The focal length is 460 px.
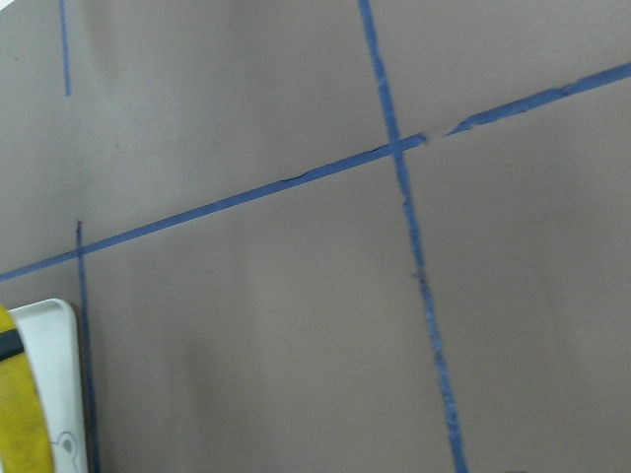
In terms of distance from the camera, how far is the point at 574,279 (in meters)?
0.323

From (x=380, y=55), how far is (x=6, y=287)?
1.854ft

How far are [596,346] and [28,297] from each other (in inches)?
24.81

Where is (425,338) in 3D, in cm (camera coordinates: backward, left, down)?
(-36.5, -8.7, 8.3)

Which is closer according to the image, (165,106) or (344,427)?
(344,427)

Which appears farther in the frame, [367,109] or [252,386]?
[252,386]

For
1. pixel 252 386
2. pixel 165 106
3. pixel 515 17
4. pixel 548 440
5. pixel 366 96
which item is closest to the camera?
pixel 548 440

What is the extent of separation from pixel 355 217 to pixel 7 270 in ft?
1.651

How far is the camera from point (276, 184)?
0.437 metres

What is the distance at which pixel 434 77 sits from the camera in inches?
14.92

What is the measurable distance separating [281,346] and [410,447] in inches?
5.48

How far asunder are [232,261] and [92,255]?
204 millimetres

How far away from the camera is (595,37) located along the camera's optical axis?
329 millimetres

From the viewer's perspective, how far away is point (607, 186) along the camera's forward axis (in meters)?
0.319

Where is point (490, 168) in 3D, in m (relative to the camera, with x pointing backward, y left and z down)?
(-0.354, -0.135, -0.052)

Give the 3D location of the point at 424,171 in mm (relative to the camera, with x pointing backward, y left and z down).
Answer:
(-376, -89, -52)

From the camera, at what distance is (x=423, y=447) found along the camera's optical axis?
35.8cm

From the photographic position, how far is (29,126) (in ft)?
2.034

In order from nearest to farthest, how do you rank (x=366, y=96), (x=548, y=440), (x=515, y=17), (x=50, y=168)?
(x=548, y=440)
(x=515, y=17)
(x=366, y=96)
(x=50, y=168)

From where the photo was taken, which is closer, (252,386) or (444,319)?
(444,319)

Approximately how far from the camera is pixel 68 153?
57.8 centimetres

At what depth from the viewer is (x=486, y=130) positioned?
0.357 meters

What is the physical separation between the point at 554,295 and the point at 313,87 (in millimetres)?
272
